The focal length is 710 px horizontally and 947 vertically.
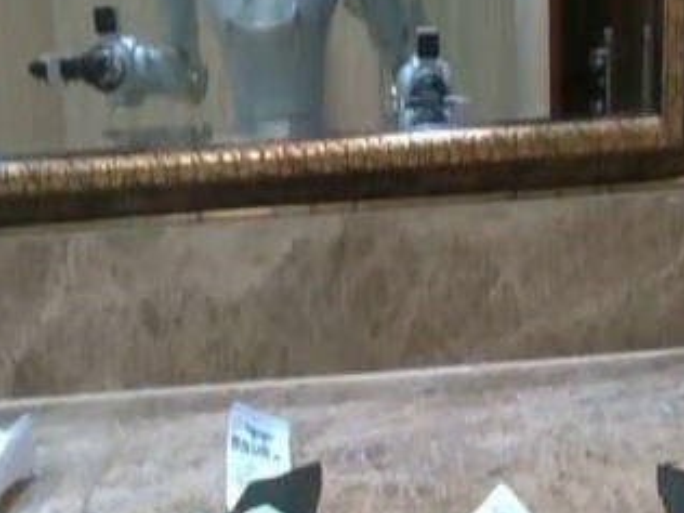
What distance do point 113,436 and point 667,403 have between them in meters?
0.486

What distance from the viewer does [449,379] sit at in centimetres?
66.6

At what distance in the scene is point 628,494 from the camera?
47.4 centimetres

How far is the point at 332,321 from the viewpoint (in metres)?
0.694

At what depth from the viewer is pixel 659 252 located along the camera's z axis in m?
0.645

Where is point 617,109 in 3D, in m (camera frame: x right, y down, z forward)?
(0.264, -0.107, 0.646)

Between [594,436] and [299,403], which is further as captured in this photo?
[299,403]

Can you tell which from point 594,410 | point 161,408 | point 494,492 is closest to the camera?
point 494,492

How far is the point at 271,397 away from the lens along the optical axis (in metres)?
0.683

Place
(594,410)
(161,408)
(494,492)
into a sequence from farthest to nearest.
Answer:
(161,408), (594,410), (494,492)

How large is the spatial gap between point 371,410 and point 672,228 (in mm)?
316

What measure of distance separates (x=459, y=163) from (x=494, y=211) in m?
0.050

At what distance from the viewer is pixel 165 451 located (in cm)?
61.8

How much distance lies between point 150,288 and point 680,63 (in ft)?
1.718

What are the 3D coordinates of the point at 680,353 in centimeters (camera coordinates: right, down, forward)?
(33.3, 7.2, 65.3)

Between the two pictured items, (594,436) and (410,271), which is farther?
(410,271)

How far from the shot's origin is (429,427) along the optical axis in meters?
0.596

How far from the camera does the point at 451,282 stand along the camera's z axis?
67.3 centimetres

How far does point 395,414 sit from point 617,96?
308 millimetres

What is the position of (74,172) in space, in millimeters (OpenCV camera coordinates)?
(-238, -57, 681)

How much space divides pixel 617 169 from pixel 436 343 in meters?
0.214

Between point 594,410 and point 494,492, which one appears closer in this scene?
point 494,492

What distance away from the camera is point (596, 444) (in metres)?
0.535
